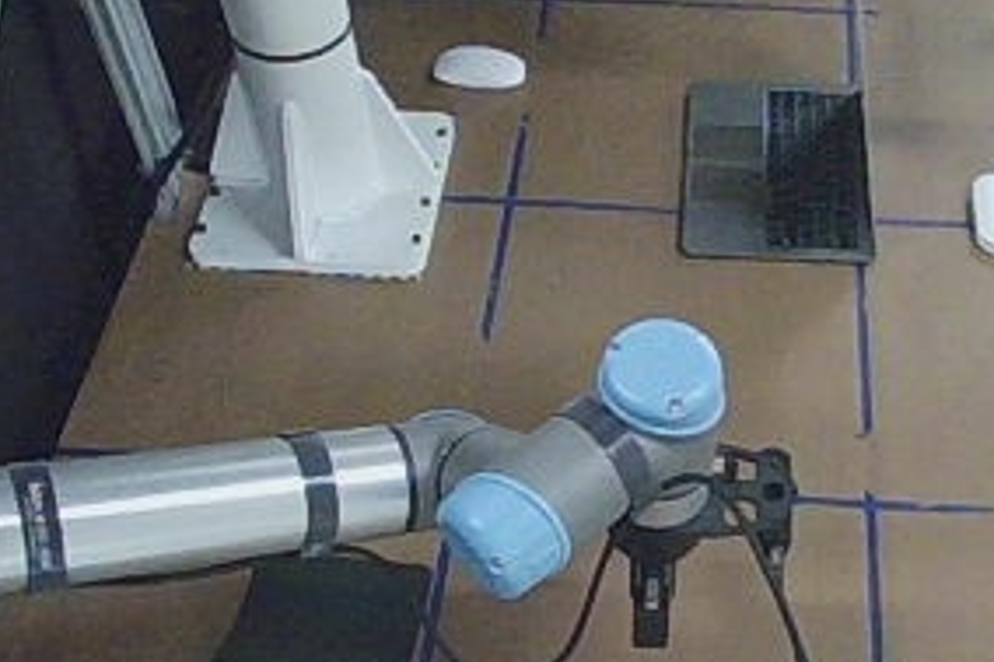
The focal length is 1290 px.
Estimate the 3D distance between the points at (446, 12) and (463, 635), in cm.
94.4
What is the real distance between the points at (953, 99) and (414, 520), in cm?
104.8
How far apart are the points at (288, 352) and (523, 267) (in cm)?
26.9
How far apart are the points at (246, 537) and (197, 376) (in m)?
0.589
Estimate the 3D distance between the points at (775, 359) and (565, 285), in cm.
24.5
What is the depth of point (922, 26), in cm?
168.3
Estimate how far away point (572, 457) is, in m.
0.765
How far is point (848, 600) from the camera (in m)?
1.180
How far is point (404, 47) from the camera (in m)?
1.647
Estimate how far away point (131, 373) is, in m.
1.332
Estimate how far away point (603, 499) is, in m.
0.772
